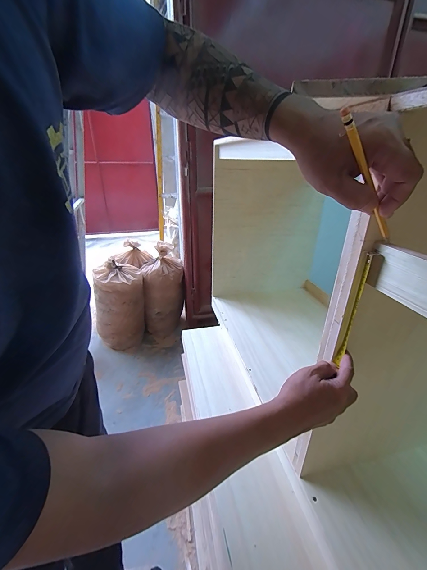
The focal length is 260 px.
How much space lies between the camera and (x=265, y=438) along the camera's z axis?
31.8 cm

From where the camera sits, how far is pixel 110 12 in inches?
10.10

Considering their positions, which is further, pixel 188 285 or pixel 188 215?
pixel 188 285

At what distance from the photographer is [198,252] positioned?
1640 millimetres

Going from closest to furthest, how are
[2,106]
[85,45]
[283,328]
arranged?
[2,106]
[85,45]
[283,328]

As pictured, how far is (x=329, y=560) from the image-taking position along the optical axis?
50.6 centimetres

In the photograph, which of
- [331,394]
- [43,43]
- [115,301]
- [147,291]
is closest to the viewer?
[43,43]

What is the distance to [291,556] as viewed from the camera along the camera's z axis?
1.678 feet

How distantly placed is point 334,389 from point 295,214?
1049 millimetres

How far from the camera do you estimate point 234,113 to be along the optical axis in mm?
320

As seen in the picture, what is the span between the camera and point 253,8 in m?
1.359

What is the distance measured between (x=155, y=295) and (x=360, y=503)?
141.0 centimetres

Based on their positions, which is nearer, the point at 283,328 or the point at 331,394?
the point at 331,394

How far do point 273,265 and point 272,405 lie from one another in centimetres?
106.9

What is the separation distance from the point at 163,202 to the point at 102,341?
124.1cm

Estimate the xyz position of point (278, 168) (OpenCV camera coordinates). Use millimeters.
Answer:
(286, -510, 1138)

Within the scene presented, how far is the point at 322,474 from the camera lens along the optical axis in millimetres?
594

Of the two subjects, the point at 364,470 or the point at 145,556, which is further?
the point at 145,556

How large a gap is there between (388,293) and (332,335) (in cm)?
12.2

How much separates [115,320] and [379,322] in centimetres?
140.8

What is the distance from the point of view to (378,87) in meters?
0.306

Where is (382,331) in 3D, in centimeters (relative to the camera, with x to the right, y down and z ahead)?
(46.9, 13.0, 71.3)

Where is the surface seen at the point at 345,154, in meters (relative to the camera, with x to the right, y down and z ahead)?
(0.127, -0.125, 0.248)
